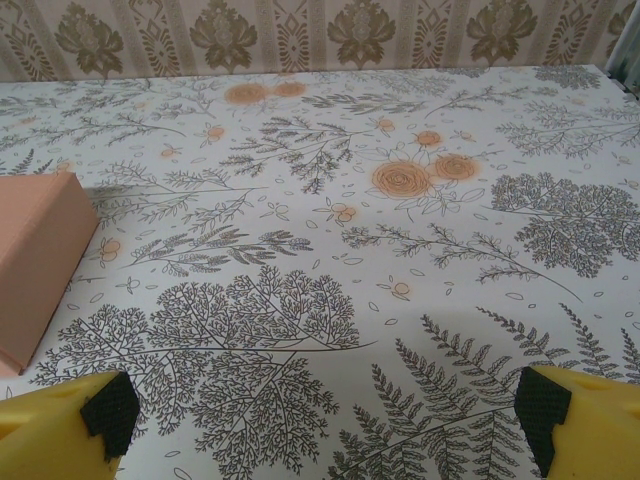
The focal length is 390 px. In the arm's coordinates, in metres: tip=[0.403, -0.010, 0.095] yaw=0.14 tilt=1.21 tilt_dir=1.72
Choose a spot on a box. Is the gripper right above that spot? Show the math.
Box: pixel (47, 215)
Where the gripper would land: (334, 476)
Error right in the picture ~ -0.148 m
Error up in the picture ~ 0.114 m
Picture right, in the arm's axes = (cos(yaw), sin(yaw)) = (cos(0.14), sin(0.14)) = (0.990, 0.140)
Picture up, in the arm's axes = (-sin(yaw), cos(yaw)) = (-0.140, 0.990)
Move = error right * picture right + error up * picture up = -0.148 * (0.990, 0.140) + 0.114 * (-0.140, 0.990) = (-0.162, 0.092) m
Target = tip + move = (0.403, -0.010) + (-0.162, 0.092) = (0.241, 0.082) m
Distance to move = sqrt((-0.162)**2 + 0.092**2) = 0.186 m
Lined up (within 0.02 m)? 0.186 >= 0.02, so no
